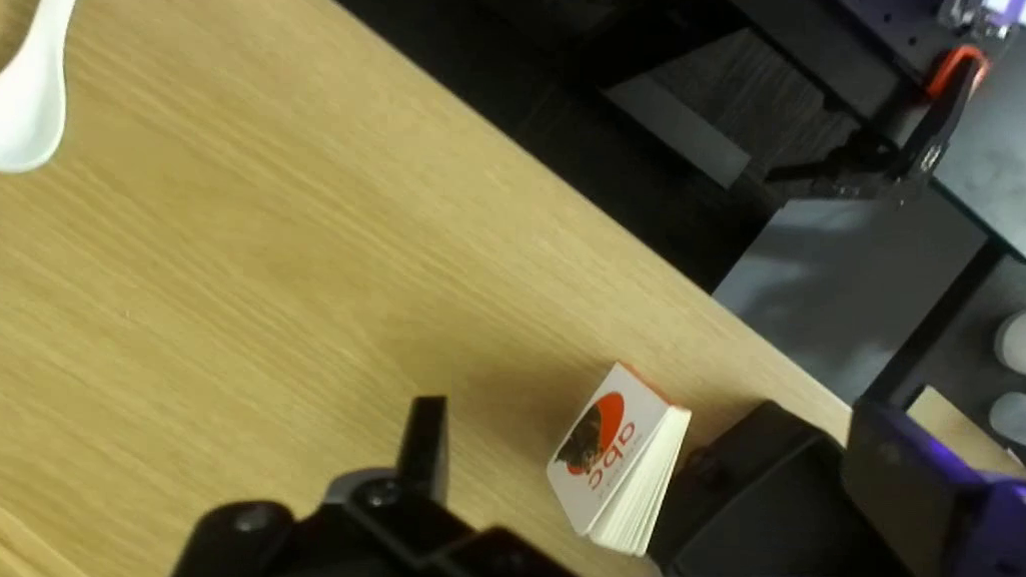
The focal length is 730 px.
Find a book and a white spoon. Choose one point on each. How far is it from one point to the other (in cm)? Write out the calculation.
Book: at (611, 468), depth ≈ 42.1 cm
White spoon: at (15, 127), depth ≈ 41.3 cm
Difference across the image ≈ 38.7 cm
Depth difference = 42.1 - 41.3 = 0.8 cm
Total distance = √(difference across the image² + depth difference²) = √(38.7² + 0.8²) = 38.7 cm
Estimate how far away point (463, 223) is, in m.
0.47
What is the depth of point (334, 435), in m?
0.48
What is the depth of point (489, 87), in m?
1.25
